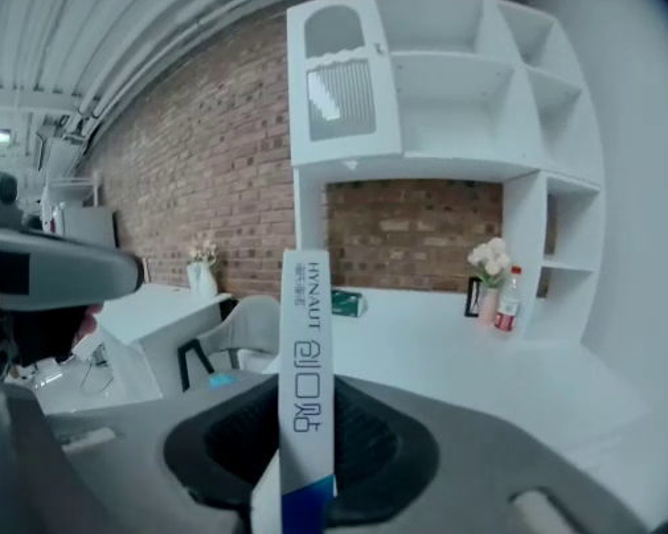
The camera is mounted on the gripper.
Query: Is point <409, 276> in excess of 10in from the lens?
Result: Yes.
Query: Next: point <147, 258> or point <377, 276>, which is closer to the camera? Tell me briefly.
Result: Point <377, 276> is in front.
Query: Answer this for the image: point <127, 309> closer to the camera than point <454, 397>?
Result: No.
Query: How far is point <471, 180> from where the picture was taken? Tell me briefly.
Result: I'd say 28.1in.
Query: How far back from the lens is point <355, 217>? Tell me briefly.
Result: About 33.7in.
